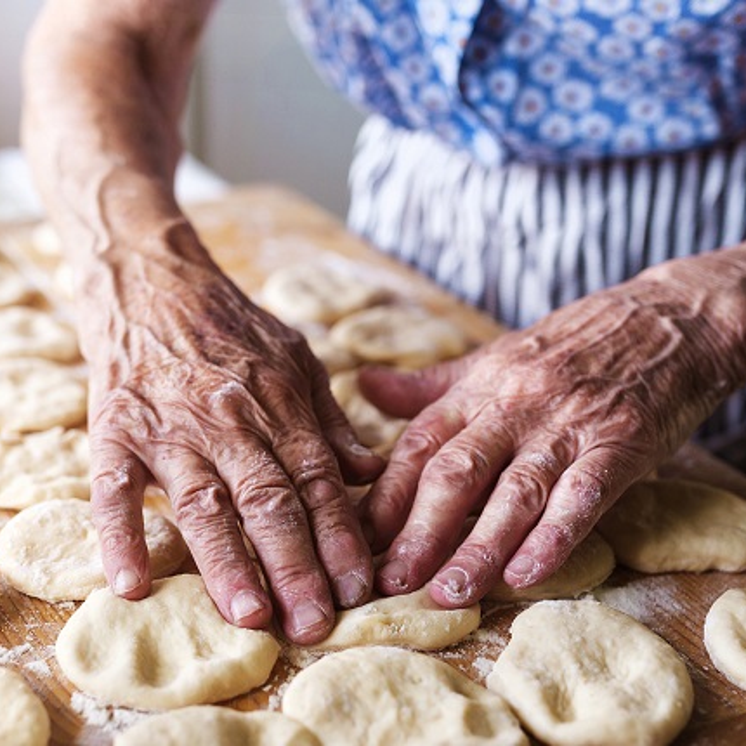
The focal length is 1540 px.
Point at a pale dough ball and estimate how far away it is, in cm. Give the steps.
Location: (162, 647)
Edge pixels: (58, 642), (278, 656)
Size in pixels = sqrt((278 - 58)^2 + (656 - 642)^2) = 220 px
Actual size ≈ 7.5 cm
Depth = focal length * actual size / size in pixels = 1540 * 7.5 / 220 = 52.5 cm
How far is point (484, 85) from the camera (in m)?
0.71
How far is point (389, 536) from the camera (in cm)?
56.5
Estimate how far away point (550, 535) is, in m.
0.54
